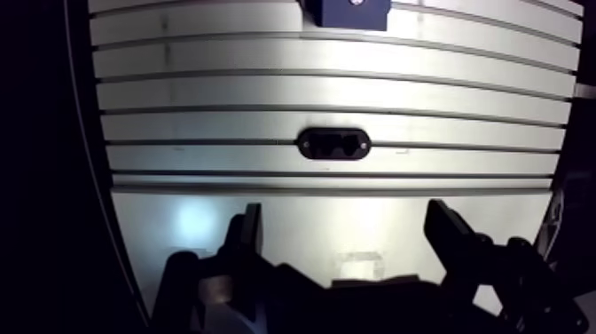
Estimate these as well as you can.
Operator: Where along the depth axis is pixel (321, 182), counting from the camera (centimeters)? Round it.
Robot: That's 51 cm.
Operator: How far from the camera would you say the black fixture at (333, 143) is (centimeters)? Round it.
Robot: I'd estimate 47 cm.
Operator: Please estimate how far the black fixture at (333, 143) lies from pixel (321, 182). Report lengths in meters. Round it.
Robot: They're about 0.07 m apart.
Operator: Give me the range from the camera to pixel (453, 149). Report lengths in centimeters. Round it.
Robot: It's roughly 48 cm from the lens.
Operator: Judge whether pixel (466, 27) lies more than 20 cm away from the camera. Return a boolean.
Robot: True
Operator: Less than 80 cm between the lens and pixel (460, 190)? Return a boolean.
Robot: True
